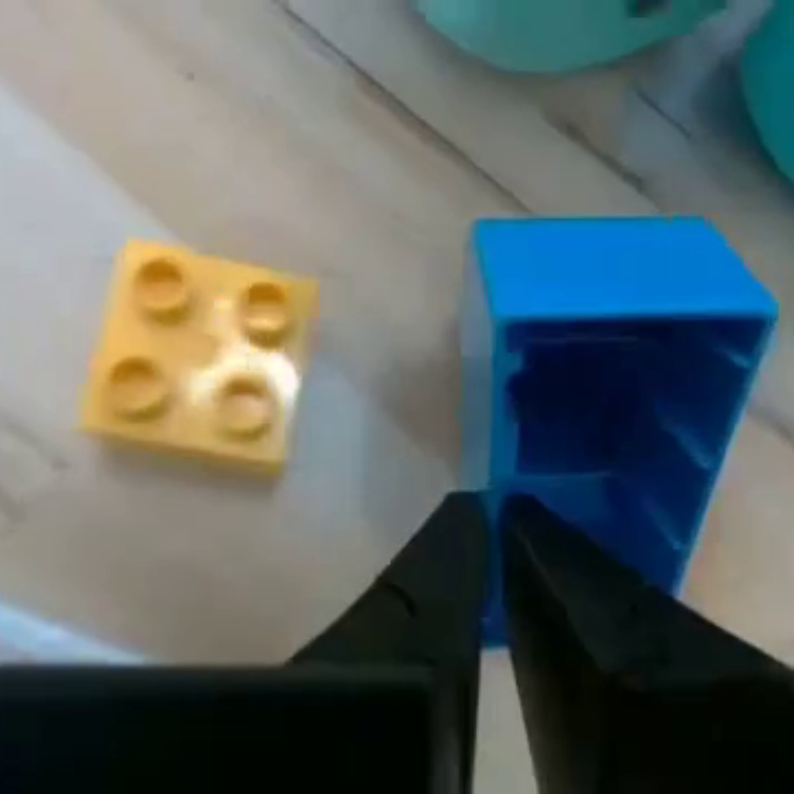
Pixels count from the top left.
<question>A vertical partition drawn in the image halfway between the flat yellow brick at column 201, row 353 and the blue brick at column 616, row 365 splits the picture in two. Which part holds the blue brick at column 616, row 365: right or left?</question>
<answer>Right.</answer>
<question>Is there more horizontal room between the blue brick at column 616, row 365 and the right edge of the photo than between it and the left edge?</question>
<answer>No.</answer>
